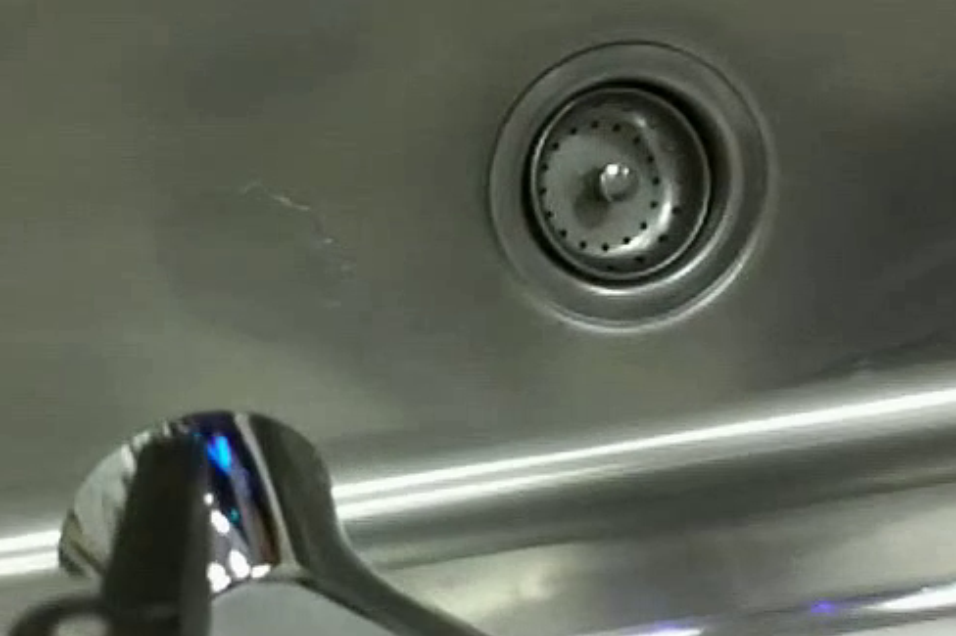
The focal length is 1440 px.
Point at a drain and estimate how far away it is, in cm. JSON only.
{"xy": [627, 157], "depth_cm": 58.7}
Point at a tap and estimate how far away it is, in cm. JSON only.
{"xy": [157, 486], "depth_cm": 14.1}
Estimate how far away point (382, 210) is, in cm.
58.1
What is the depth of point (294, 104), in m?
0.569
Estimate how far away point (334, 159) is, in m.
0.575
